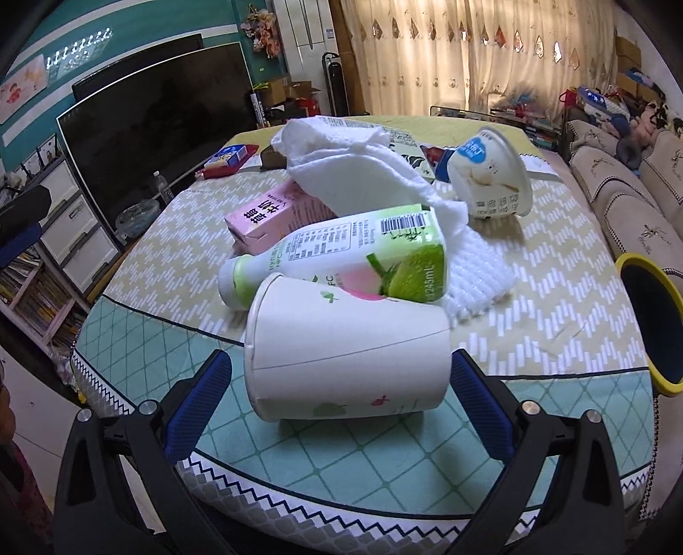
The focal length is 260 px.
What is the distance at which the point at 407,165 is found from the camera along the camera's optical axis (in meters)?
0.166

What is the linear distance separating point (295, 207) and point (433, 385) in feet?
0.592

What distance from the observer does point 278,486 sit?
0.108 m

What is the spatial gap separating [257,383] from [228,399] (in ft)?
0.253

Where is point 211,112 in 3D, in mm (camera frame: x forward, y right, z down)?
(1454, -925, -1208)

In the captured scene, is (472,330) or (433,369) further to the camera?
(472,330)

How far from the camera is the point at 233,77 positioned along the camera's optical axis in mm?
1438

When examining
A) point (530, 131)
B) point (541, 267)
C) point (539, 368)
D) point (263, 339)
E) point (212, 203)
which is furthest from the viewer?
point (530, 131)

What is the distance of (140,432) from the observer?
4.9 centimetres

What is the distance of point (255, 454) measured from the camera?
0.400 ft

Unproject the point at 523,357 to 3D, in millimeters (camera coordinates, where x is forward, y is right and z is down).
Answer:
(132, 117, 50)

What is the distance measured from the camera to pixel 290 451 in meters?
0.123

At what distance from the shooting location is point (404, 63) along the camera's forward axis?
6.327 feet

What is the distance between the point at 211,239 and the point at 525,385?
0.316 meters

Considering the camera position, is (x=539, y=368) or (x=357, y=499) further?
(x=539, y=368)

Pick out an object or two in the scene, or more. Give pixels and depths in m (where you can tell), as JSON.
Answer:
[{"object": "yellow-rimmed black bin", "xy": [649, 320]}, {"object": "white paper cup", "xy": [348, 350], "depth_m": 0.098}, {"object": "green-and-white plastic bottle", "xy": [342, 256], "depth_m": 0.137}, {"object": "patterned tablecloth", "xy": [534, 308], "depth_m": 0.152}]

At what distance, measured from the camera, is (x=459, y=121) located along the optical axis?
0.376 m

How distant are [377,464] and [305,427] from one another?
0.046m
